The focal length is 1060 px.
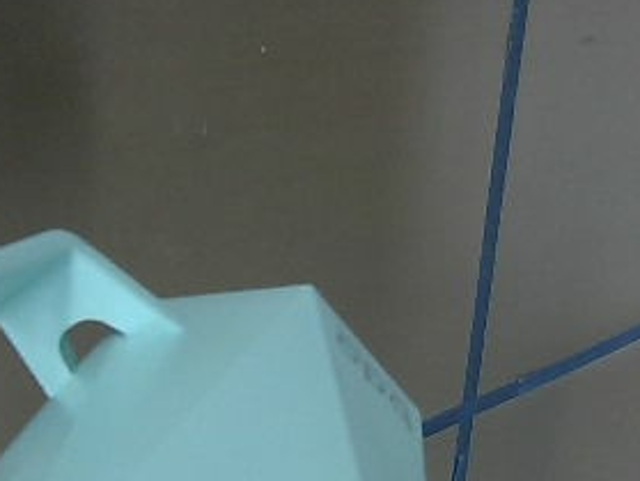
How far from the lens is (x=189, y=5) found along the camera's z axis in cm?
31.9

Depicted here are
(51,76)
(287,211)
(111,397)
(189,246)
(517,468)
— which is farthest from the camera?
(517,468)

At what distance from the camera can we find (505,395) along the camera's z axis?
0.506 meters

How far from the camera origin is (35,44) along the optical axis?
290mm

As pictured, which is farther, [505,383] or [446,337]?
[505,383]

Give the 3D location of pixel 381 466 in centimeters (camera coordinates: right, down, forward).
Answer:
(1.0, 3.6, 16.6)

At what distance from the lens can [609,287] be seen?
1.775 ft

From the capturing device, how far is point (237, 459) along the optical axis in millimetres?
152

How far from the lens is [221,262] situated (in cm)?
35.6

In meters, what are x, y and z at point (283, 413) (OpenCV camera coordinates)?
(-0.006, 0.027, 0.163)

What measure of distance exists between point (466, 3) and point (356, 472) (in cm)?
28.0

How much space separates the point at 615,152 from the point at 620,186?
2.1cm

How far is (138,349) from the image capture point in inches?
7.66

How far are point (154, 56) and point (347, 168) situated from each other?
0.094m

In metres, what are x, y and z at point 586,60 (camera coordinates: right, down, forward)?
(0.115, -0.078, 0.466)

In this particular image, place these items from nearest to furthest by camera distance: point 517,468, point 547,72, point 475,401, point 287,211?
point 287,211 → point 547,72 → point 475,401 → point 517,468

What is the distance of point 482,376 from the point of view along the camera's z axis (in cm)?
48.7

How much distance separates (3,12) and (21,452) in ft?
0.501

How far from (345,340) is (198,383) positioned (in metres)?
0.035

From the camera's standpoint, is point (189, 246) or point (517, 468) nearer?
point (189, 246)

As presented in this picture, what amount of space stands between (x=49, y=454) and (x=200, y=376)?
2.7 cm

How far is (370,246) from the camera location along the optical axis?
407mm

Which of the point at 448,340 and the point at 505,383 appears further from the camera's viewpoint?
the point at 505,383
